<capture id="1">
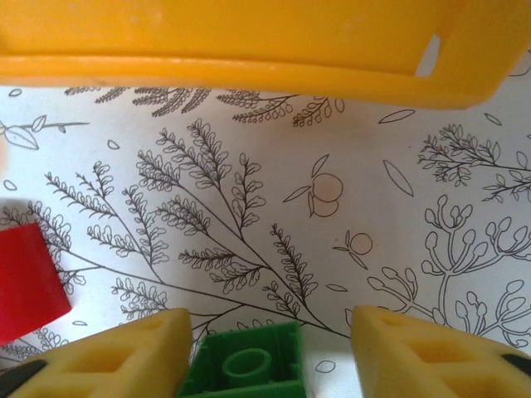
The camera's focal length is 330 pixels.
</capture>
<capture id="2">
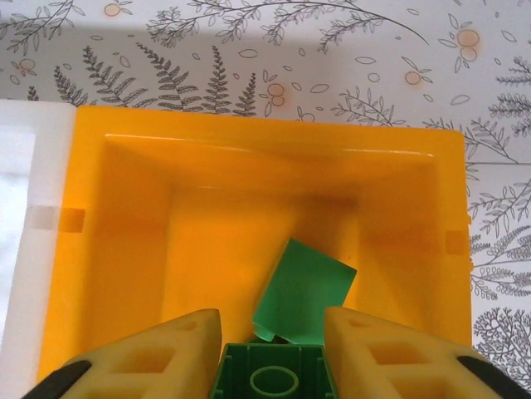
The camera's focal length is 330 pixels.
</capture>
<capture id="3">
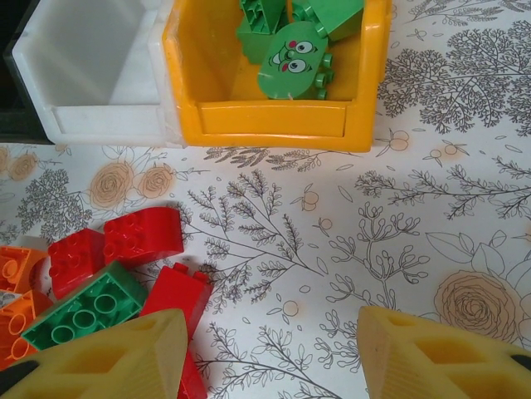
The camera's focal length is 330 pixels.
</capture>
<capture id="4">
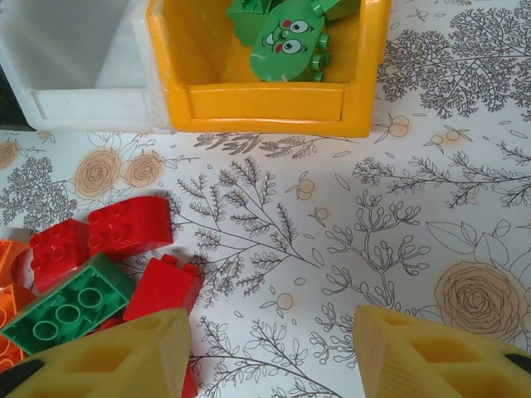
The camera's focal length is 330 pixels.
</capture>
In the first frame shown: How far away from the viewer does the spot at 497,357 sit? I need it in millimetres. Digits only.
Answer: 61
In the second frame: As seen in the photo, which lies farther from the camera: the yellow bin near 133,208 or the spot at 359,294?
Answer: spot at 359,294
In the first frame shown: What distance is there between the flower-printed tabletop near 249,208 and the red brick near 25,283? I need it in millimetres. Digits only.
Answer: 72
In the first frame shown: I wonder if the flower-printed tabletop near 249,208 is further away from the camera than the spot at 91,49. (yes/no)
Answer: yes
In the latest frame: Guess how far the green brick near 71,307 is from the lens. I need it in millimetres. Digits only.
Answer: 186
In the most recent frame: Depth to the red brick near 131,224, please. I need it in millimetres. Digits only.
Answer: 200
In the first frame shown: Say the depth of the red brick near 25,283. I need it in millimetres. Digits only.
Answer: 97
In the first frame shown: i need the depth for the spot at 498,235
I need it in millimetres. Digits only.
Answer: 98
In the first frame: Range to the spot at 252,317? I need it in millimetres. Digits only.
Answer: 104
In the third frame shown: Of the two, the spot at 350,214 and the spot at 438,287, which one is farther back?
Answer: spot at 350,214
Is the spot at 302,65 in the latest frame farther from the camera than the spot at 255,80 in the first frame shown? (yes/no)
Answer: yes
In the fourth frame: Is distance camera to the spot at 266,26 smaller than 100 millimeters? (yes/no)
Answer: no
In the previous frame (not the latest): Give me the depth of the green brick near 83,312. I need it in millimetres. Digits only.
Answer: 196
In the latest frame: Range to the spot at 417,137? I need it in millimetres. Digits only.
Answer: 193
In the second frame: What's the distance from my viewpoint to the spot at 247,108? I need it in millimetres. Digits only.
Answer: 179
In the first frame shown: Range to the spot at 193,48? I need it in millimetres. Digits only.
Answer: 65
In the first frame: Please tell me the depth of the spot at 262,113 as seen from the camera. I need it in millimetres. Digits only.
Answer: 99
